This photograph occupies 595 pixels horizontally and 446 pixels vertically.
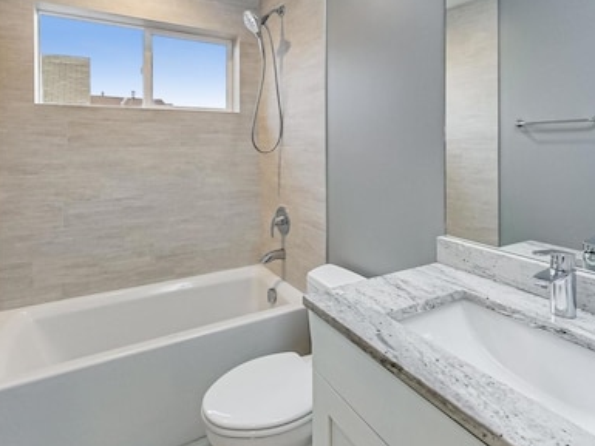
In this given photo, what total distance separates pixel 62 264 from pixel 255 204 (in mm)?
1260

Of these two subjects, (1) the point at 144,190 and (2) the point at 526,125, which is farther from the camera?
(1) the point at 144,190

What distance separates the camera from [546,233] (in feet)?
3.61

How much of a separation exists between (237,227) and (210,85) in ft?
3.41

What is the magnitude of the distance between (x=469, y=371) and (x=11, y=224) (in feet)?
7.56

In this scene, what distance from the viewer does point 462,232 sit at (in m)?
1.33

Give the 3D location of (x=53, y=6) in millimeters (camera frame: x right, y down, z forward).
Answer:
(-1387, -1232, 2026)

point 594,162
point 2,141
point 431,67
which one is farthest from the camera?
point 2,141

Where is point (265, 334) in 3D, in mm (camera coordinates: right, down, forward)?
(-170, 563, 1981)

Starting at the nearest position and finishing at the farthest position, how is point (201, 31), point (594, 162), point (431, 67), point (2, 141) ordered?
point (594, 162) → point (431, 67) → point (2, 141) → point (201, 31)

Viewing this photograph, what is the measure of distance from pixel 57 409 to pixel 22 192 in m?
1.18

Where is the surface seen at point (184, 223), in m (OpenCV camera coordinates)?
(-0.76, -0.01, 2.51)

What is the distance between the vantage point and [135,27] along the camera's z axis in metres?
2.33

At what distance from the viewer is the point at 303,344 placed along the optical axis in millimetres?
2120

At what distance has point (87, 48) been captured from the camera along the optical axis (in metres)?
2.24

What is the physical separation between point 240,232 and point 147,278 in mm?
686

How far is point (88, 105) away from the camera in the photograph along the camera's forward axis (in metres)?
2.16

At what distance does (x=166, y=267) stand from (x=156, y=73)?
50.8 inches

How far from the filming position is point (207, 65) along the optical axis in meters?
2.62

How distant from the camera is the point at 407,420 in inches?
28.2

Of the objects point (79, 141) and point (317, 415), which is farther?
point (79, 141)

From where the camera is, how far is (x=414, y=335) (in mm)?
821

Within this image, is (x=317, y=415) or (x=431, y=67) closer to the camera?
(x=317, y=415)
